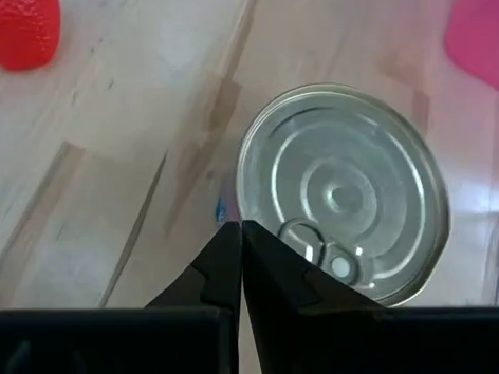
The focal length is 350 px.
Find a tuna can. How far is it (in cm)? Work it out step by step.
Position in the image: (339, 184)
Edge pixels: (253, 123), (444, 244)
Size in pixels = sqrt((444 - 253)^2 + (244 - 123)^2) = 226 px
Physical size: about 8.4 cm
Distance = focal length * physical size / size in pixels = 350 * 8.4 / 226 = 13.0 cm
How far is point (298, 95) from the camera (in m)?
0.133
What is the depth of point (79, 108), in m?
0.158
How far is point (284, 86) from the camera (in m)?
0.186
